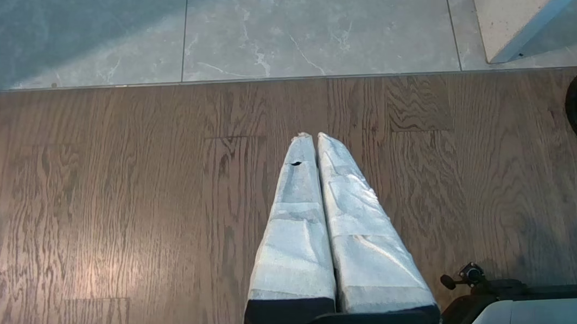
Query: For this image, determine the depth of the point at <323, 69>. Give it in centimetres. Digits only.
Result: 79.4
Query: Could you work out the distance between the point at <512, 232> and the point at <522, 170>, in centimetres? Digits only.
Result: 13.2
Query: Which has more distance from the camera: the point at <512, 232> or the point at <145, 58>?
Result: point at <145, 58>
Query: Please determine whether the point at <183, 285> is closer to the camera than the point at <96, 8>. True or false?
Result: true
